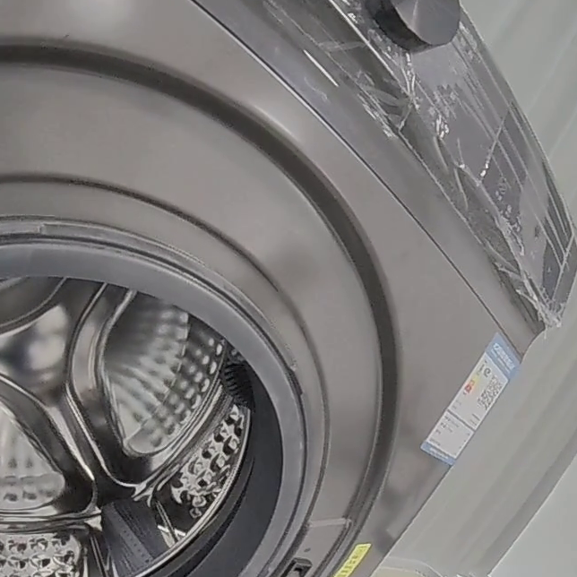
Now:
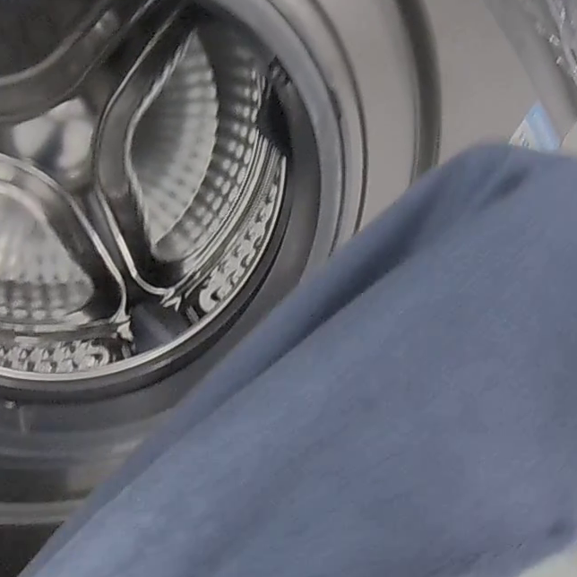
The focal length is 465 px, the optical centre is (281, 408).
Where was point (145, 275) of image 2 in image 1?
[116, 472]
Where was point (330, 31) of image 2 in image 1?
[288, 309]
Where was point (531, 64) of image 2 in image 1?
[491, 300]
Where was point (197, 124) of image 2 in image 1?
[168, 330]
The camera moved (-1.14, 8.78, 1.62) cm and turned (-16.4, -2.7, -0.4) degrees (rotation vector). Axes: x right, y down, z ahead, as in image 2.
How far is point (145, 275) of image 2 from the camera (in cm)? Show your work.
In image 1: (116, 472)
Lens distortion: too large to triangulate
Depth ≈ 59.1 cm
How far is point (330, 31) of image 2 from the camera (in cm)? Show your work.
In image 1: (288, 309)
Lens distortion: too large to triangulate
Depth ≈ 22.2 cm
